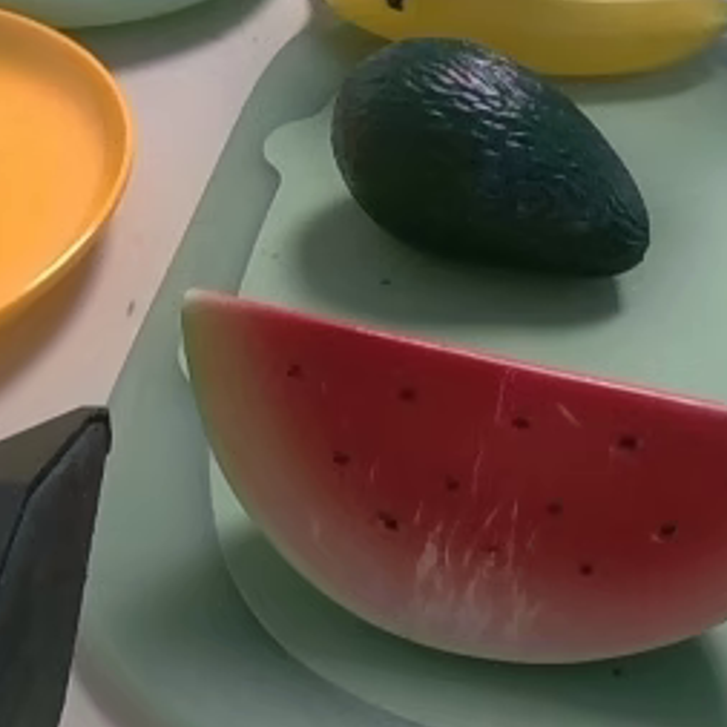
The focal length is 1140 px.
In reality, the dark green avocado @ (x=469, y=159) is 5.3 cm wide.
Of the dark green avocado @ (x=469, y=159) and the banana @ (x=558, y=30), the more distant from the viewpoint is the banana.
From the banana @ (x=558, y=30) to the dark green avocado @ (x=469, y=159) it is 12.2 cm.
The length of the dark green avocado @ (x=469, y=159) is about 8.2 cm.
